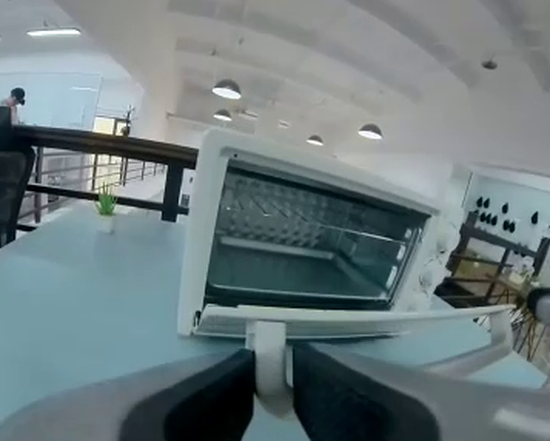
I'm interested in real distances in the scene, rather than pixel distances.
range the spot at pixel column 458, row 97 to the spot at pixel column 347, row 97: 2.33 m
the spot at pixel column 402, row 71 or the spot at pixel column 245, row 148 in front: the spot at pixel column 245, row 148
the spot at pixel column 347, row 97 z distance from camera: 4.77 m
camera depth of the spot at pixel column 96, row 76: 3.37 m
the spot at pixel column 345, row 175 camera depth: 0.26 m
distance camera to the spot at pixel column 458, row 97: 3.64 m
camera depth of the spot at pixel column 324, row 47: 3.55 m
